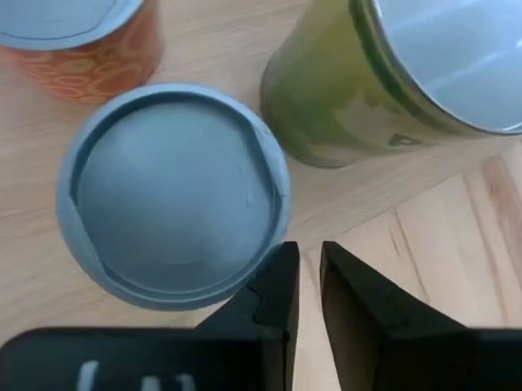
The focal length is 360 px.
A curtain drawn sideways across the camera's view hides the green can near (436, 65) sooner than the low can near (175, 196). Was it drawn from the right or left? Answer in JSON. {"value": "right"}
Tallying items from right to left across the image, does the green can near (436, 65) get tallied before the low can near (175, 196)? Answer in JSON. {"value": "yes"}
